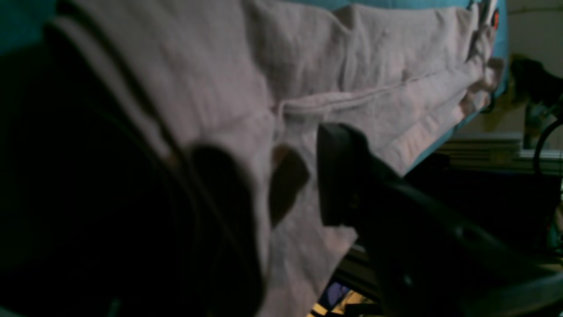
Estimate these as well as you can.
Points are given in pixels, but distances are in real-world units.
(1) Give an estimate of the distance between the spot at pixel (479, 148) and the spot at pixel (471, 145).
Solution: about 2.3 centimetres
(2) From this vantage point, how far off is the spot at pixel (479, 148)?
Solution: about 77.0 centimetres
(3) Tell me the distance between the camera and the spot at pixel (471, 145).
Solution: about 78.2 centimetres
